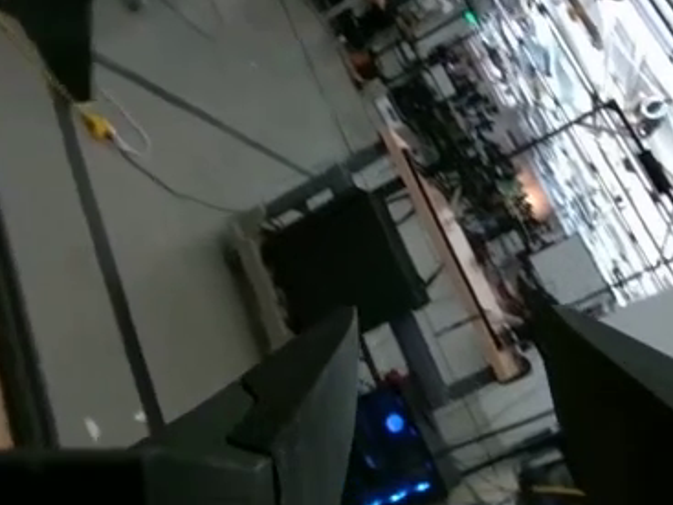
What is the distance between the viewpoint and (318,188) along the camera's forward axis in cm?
273.1

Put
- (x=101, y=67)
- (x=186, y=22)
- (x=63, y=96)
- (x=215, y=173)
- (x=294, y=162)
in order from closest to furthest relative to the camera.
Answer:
(x=63, y=96) < (x=101, y=67) < (x=215, y=173) < (x=186, y=22) < (x=294, y=162)

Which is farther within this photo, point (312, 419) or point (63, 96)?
point (63, 96)

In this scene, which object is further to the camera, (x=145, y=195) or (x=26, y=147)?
(x=145, y=195)

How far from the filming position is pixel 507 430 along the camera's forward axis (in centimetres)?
290.8

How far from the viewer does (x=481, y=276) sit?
2692 millimetres

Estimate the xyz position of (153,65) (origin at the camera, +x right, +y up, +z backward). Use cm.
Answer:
(-85.2, 87.6, -282.4)

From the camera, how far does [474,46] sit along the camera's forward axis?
4.248 metres

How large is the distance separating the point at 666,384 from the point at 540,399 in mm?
3055

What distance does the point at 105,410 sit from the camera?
1.636 metres

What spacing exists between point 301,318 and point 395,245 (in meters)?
0.480

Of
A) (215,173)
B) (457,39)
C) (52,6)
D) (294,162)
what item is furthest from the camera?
(457,39)

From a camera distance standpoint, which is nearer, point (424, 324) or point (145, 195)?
point (145, 195)

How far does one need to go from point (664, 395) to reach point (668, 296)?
3.579m

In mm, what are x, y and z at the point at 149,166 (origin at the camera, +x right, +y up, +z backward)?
(-731, 342, -2402)

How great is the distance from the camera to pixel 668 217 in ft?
9.517

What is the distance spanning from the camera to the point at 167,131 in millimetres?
2646

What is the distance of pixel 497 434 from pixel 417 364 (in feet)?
2.641

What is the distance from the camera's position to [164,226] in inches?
89.98

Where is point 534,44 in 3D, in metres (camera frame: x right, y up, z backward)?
(1.416, 1.481, -4.068)

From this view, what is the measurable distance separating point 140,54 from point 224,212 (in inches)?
32.54

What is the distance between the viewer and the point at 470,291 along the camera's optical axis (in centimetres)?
245.5

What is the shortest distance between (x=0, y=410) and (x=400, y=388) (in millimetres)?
1987
